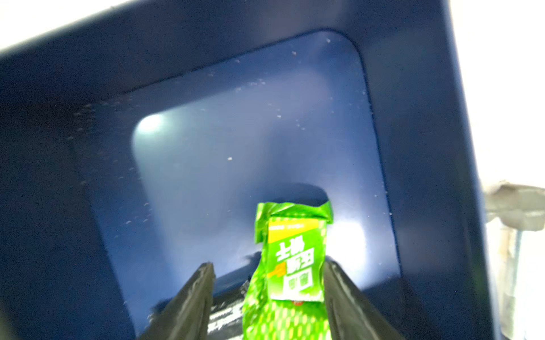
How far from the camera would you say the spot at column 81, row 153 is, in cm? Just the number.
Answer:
12.3
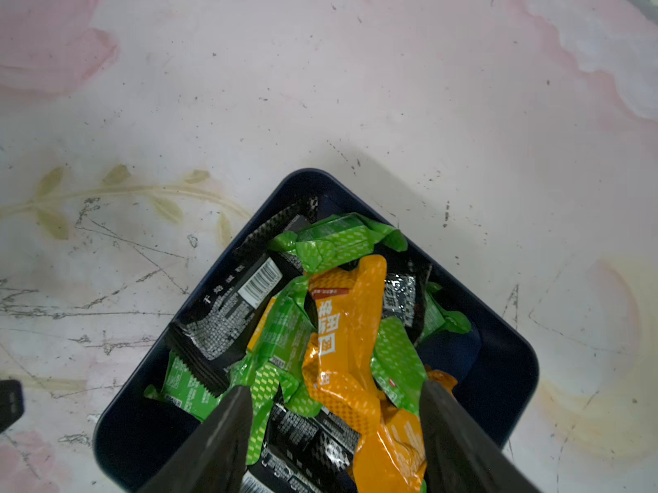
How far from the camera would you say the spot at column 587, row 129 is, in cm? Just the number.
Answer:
23.5
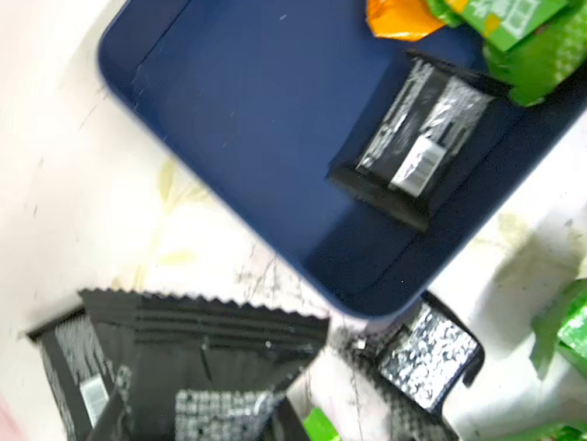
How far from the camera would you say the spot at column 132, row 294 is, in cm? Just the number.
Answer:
7.7
